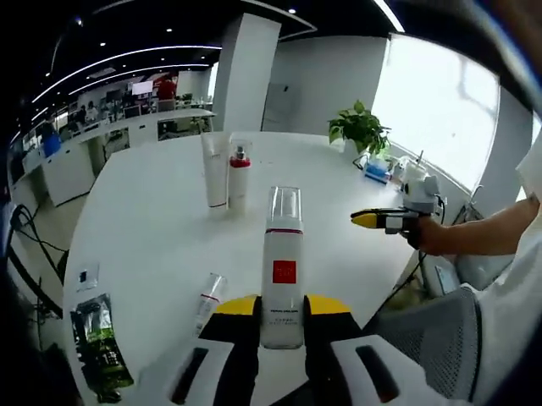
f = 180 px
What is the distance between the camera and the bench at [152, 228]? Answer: 31.1 cm
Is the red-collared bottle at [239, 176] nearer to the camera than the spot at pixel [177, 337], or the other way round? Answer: The spot at pixel [177, 337]
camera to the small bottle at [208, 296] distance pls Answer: 20.9 cm
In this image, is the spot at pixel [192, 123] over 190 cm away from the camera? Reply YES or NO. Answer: YES
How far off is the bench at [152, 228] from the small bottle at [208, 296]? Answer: 21.6 cm
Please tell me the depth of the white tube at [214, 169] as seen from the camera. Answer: 31.2 cm
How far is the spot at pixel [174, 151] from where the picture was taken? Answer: 67.0 cm
